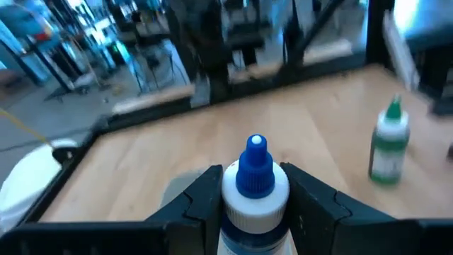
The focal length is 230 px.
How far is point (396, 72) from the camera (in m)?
0.459
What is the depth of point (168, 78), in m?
2.997
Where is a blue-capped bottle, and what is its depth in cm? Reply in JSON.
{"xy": [253, 185], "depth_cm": 8.1}
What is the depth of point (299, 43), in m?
0.495
